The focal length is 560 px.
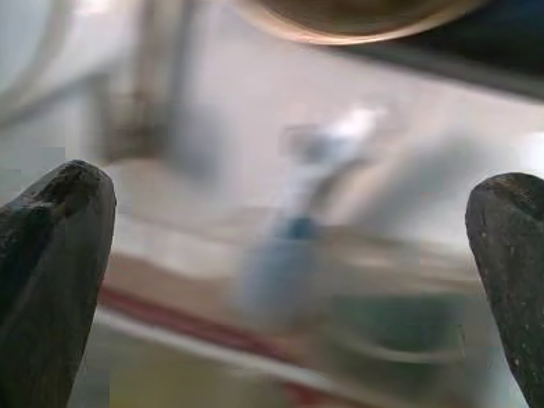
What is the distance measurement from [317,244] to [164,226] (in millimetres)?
156

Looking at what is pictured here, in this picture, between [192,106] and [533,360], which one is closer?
[533,360]

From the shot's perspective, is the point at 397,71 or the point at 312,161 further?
the point at 397,71

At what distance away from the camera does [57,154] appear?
0.49m

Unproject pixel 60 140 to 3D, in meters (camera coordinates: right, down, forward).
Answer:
(-0.192, -0.058, 0.491)

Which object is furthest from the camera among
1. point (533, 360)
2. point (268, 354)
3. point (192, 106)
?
point (192, 106)

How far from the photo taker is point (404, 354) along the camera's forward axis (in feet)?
1.12

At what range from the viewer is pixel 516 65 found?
0.36 meters

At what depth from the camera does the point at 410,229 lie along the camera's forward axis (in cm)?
43.8

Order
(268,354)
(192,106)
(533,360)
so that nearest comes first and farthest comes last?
(533,360), (268,354), (192,106)

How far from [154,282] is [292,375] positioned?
0.15 meters

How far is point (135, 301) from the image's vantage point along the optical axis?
17.03 inches

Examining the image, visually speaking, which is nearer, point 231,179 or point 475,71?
point 475,71

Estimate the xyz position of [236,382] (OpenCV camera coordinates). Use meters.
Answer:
(-0.025, 0.122, 0.392)

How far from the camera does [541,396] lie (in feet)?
0.27

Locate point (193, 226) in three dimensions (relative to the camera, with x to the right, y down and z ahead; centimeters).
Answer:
(-6.8, 1.9, 48.2)

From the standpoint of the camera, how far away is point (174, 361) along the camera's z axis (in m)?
0.41

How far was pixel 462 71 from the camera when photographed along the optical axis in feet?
1.27

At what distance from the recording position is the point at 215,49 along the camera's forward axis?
17.30 inches

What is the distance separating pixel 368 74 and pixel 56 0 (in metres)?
0.28

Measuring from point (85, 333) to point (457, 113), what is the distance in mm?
374

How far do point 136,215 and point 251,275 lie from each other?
0.14m

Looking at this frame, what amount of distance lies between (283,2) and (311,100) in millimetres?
86
